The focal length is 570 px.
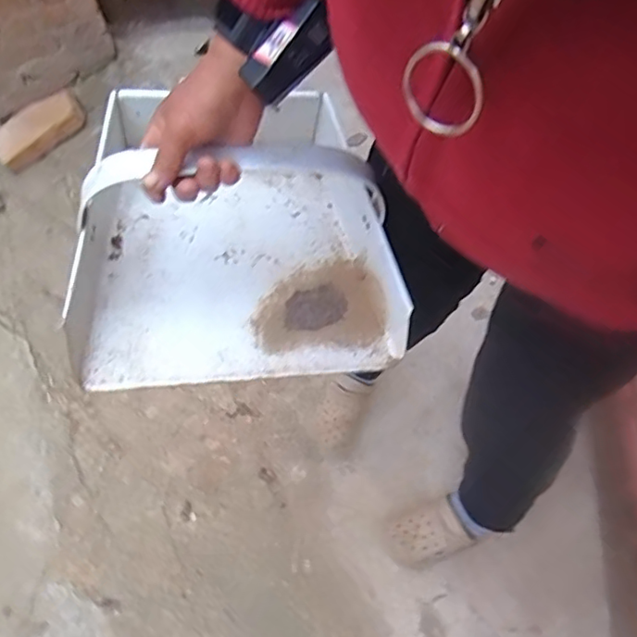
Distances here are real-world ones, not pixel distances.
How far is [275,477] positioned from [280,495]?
0.124 feet

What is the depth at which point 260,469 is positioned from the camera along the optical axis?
1.174m

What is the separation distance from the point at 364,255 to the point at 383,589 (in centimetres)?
71.9

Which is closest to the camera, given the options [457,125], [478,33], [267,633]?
[478,33]

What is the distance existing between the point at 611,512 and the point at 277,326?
0.781 meters

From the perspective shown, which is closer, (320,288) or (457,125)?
(457,125)

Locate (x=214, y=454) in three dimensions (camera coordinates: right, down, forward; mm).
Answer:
(-220, 287, 1212)

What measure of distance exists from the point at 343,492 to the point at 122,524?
1.523 ft

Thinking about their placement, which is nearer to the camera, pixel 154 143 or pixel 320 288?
pixel 154 143

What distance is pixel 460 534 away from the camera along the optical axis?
3.277 ft

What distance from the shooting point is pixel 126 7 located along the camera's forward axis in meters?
1.817

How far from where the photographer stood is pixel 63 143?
1774 millimetres

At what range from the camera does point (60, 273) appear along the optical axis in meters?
1.588

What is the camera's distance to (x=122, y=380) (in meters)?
0.475

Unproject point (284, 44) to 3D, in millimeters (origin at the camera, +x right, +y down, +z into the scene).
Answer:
(-22, -179, 375)

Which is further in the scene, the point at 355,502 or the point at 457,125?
the point at 355,502

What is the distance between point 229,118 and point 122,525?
3.280ft

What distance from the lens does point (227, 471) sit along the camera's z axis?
46.73 inches

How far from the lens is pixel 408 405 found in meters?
1.177

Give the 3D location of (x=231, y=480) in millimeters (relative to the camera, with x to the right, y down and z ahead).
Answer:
(-179, 333, 1175)

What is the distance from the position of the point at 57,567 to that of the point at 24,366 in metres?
0.494

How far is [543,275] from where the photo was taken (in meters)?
0.228

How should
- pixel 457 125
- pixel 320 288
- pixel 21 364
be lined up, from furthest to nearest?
1. pixel 21 364
2. pixel 320 288
3. pixel 457 125
